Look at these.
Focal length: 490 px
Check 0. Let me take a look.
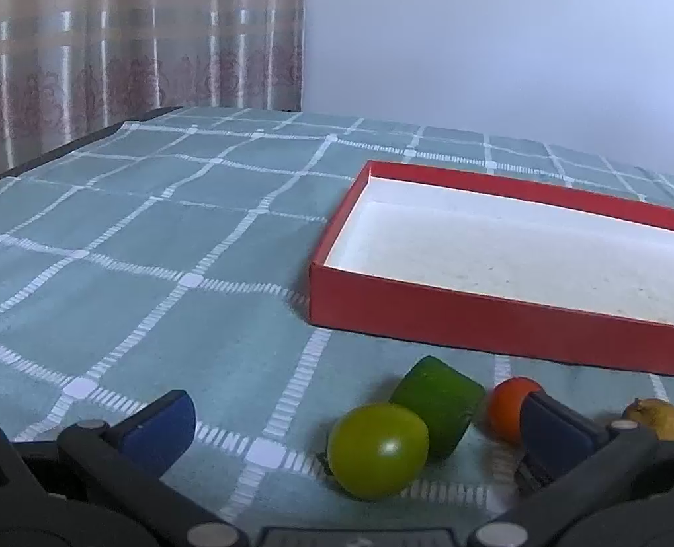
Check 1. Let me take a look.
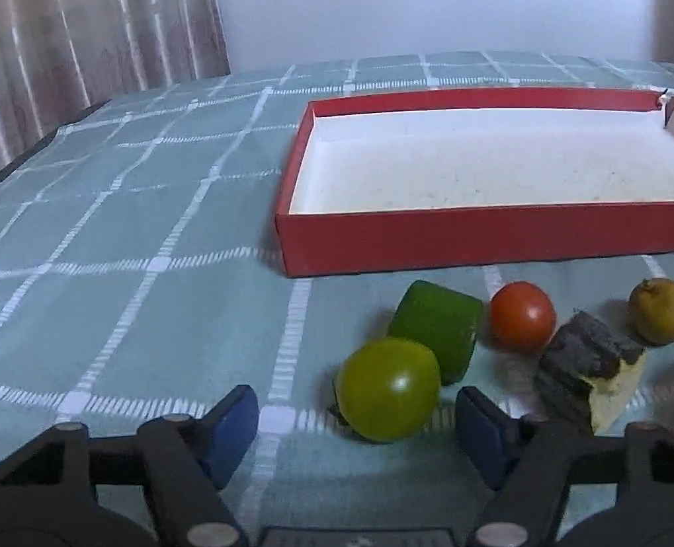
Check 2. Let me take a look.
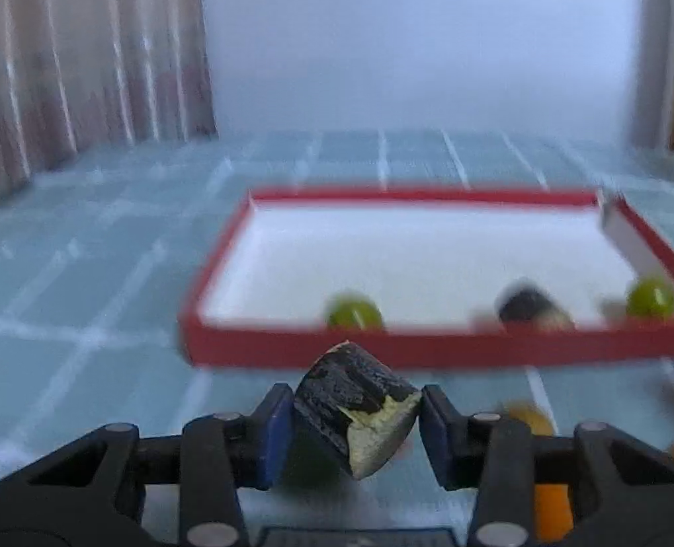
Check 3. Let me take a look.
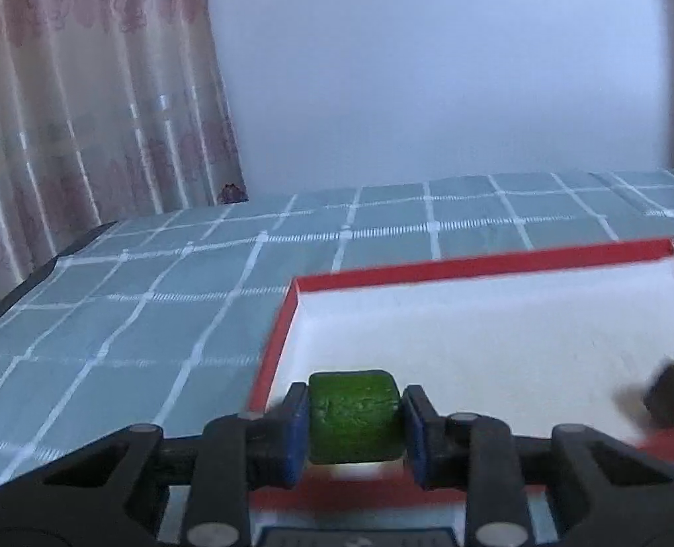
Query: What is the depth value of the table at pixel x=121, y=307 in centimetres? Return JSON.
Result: {"estimate_cm": 43.9}
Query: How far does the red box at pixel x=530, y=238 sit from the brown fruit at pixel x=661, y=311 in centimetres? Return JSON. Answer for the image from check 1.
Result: {"estimate_cm": 7.2}
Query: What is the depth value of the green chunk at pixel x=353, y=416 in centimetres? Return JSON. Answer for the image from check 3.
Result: {"estimate_cm": 14.0}
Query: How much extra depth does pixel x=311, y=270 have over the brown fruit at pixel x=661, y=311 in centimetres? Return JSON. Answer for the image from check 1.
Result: {"estimate_cm": 7.0}
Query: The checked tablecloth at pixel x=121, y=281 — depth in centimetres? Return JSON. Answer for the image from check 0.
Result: {"estimate_cm": 27.8}
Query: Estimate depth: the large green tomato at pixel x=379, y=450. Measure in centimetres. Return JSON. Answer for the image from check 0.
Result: {"estimate_cm": 15.1}
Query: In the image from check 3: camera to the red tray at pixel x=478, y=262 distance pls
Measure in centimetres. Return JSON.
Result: {"estimate_cm": 35.4}
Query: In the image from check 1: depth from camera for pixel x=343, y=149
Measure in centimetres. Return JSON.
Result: {"estimate_cm": 36.4}
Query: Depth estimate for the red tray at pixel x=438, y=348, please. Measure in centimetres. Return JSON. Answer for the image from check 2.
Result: {"estimate_cm": 24.4}
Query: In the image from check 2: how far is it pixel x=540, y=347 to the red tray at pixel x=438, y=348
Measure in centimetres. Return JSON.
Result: {"estimate_cm": 5.5}
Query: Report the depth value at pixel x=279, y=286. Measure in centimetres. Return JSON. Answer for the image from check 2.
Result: {"estimate_cm": 33.8}
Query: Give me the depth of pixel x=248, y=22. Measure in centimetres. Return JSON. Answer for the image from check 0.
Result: {"estimate_cm": 118.1}
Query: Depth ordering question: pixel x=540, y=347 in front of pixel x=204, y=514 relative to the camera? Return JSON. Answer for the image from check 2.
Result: {"estimate": false}
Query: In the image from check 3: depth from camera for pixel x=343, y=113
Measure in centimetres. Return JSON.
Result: {"estimate_cm": 118.2}
